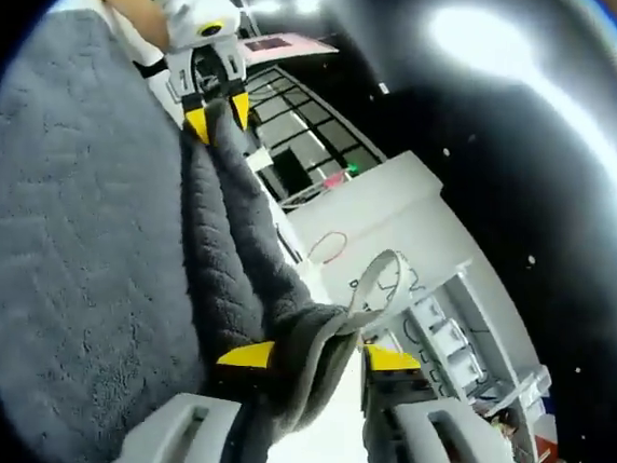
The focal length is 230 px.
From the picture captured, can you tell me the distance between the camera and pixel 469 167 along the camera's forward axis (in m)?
2.005

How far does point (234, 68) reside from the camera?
0.212 meters

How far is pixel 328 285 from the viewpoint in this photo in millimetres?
2606

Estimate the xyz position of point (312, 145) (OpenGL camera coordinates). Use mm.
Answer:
(67, 1647, -4137)

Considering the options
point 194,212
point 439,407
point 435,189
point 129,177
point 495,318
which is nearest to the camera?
point 439,407

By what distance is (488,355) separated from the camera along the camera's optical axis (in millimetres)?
1582

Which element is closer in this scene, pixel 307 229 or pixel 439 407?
pixel 439 407

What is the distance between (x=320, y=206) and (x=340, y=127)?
221.9 cm

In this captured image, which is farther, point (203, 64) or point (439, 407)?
point (203, 64)

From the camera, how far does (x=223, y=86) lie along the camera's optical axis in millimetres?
222

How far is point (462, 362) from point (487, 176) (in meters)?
1.852

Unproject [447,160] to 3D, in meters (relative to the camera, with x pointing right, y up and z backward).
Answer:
(1.674, 0.888, -2.311)

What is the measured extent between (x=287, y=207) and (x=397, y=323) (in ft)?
6.199

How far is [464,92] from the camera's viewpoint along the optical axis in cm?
147.1

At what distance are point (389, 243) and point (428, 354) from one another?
140.1 cm

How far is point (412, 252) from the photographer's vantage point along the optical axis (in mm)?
2516

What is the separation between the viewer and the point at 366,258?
2613mm

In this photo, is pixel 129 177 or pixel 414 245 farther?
pixel 414 245

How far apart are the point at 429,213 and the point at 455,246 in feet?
1.790

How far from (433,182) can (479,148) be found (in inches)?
37.10

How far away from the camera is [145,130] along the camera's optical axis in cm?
15.0

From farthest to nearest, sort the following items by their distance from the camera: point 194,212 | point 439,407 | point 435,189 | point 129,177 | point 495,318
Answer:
1. point 435,189
2. point 495,318
3. point 194,212
4. point 129,177
5. point 439,407

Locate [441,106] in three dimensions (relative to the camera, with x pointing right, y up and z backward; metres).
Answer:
(1.414, 1.370, -1.875)
